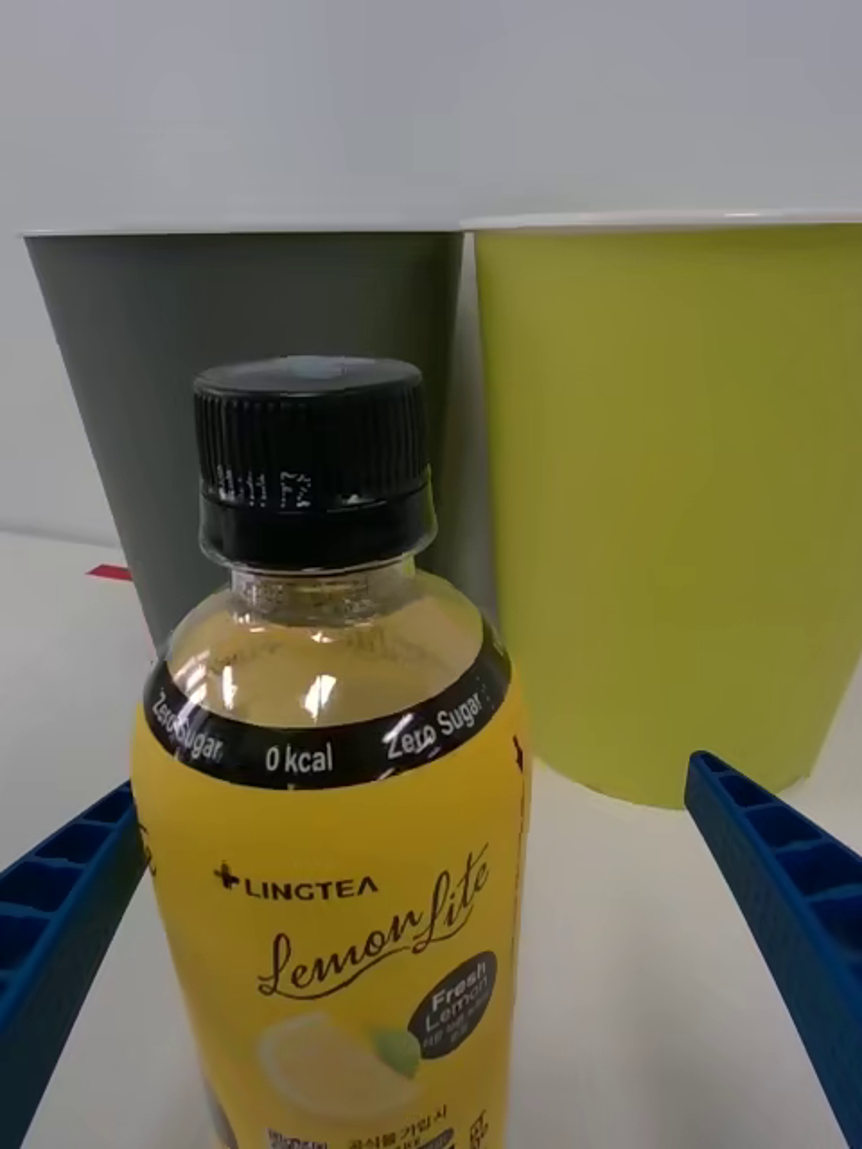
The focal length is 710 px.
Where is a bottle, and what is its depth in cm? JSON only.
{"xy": [333, 860], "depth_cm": 8.6}
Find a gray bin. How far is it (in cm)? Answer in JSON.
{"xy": [151, 377], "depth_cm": 28.1}
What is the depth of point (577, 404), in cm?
24.0
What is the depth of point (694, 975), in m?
0.235
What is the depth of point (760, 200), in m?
0.346
